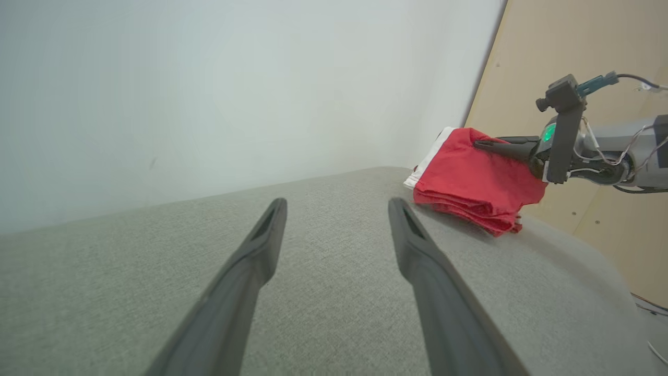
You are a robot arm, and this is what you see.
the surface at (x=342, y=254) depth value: 0.234 meters
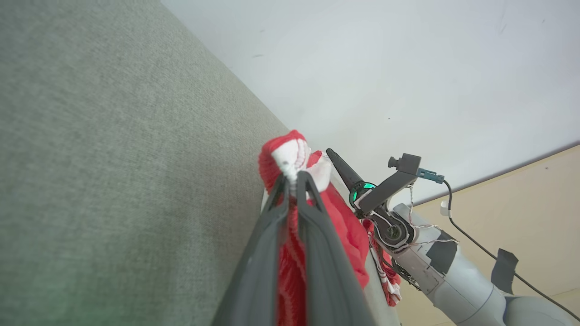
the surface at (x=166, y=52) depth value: 0.156 meters
